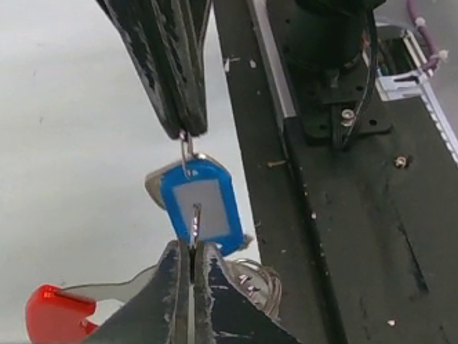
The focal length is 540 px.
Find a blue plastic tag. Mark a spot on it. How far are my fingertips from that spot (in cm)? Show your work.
Where the fingertips would meet: at (191, 255), depth ≈ 14.9 cm
Blue plastic tag: at (203, 185), depth ≈ 16.0 cm
Forward = object depth − fingertip depth = 16.0 − 14.9 = 1.1 cm
Right of the fingertips ≈ 0.3 cm
Down from the fingertips ≈ -1.9 cm
Total distance = √(forward² + right² + down²) = √(1.1² + 0.3² + (-1.9)²) = 2.2 cm
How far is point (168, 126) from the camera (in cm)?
15.1
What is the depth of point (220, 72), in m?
0.487
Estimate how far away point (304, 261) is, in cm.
36.6
